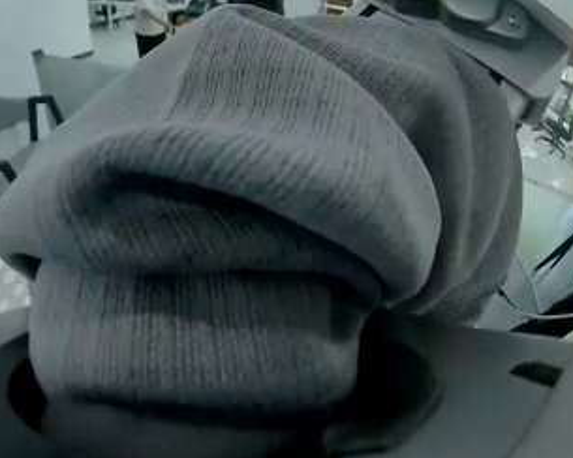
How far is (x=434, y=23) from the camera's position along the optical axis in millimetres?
114

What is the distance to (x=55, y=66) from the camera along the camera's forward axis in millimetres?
2464

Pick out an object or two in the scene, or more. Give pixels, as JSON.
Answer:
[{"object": "cloth", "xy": [245, 213]}]

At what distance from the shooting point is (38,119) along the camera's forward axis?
2.840ft

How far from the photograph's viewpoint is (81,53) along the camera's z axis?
130.99 inches

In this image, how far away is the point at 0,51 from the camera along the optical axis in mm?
615
